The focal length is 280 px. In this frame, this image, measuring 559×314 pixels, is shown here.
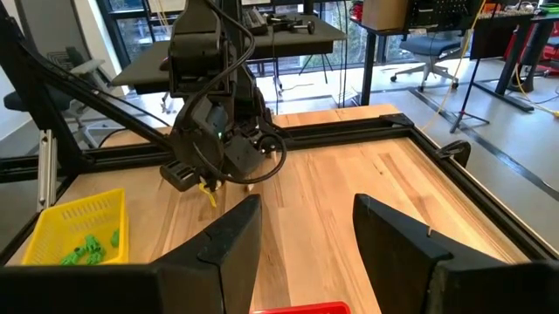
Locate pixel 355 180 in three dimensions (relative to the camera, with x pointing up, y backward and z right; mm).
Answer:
(-43, -523, 130)

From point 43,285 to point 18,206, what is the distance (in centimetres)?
66.8

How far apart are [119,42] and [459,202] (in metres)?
3.62

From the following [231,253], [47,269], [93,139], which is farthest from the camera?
[93,139]

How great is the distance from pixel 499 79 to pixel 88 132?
3874 millimetres

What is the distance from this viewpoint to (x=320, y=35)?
0.94 m

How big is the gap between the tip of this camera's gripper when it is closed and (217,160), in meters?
0.27

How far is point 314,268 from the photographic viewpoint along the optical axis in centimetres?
37.5

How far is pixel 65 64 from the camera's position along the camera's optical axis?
187.9 centimetres

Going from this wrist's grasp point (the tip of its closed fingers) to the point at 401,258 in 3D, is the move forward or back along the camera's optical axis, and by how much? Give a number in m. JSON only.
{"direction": "back", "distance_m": 0.039}

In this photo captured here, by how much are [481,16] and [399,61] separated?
1.39 metres

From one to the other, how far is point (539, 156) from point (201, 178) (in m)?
2.49

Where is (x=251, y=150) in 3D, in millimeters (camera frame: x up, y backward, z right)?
(10, -452, -52)

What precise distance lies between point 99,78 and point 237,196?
2.08 metres

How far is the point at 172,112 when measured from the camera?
2.76m

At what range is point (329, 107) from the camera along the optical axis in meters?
2.75

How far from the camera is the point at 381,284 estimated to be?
0.08 m

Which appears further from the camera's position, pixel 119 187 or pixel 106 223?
pixel 119 187

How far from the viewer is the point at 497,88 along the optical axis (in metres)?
2.88

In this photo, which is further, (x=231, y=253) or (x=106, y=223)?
(x=106, y=223)

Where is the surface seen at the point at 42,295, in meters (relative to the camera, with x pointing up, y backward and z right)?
(-0.017, -0.035, -0.030)

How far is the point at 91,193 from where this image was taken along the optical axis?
20.90 inches

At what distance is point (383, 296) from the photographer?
8.1cm

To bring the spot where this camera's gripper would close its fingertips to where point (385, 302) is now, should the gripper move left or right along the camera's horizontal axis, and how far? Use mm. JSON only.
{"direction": "right", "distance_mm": 18}

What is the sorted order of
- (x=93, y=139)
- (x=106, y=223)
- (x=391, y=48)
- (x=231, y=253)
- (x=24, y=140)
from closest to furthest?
(x=231, y=253) < (x=106, y=223) < (x=93, y=139) < (x=24, y=140) < (x=391, y=48)

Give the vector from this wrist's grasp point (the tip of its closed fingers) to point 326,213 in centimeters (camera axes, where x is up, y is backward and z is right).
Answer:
(-7.3, -34.8, 5.6)

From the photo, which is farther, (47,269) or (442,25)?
(442,25)
